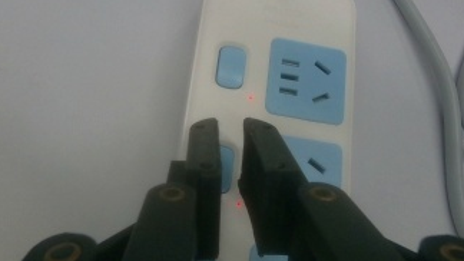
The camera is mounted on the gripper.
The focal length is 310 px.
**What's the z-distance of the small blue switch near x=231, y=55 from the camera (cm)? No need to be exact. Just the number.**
13

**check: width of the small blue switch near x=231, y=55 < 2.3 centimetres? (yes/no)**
yes

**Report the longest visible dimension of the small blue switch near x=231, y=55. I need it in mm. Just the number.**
18

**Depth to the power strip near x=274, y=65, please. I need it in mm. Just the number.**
133

